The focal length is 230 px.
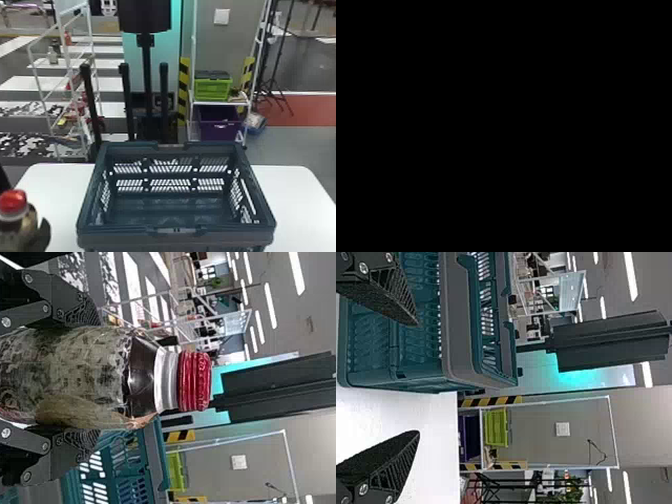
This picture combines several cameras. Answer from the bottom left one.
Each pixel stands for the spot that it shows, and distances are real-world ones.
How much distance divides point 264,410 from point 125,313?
8.093ft

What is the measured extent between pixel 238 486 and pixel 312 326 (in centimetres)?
295.5

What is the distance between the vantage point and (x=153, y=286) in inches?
194.56

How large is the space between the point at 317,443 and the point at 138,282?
11.753 ft

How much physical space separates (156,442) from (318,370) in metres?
1.24

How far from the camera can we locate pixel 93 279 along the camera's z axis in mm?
2524

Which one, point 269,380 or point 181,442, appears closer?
point 269,380

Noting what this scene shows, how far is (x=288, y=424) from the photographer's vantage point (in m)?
1.99

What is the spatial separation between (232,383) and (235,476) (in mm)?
1121

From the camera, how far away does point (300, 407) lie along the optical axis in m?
1.39

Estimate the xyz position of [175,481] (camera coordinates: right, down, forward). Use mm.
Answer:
(70, 885, 1939)

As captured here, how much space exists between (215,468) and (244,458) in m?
0.30

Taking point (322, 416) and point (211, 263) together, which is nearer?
point (322, 416)

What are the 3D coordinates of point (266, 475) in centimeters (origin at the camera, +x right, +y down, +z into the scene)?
(90.2, 89.3, 202.4)

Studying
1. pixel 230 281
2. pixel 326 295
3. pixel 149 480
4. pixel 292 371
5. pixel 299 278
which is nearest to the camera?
pixel 149 480

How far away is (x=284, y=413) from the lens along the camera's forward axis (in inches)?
56.02

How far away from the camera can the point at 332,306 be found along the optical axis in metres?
2.96

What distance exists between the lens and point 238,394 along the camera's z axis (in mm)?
1390

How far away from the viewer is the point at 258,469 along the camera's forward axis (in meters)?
2.04

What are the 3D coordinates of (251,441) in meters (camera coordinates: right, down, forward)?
(0.782, 0.595, 2.076)

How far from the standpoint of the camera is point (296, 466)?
1.96m

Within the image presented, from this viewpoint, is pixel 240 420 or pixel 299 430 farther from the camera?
pixel 299 430

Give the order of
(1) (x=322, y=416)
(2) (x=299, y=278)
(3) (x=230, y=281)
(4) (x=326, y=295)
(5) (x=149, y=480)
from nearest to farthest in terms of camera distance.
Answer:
(5) (x=149, y=480), (1) (x=322, y=416), (4) (x=326, y=295), (2) (x=299, y=278), (3) (x=230, y=281)
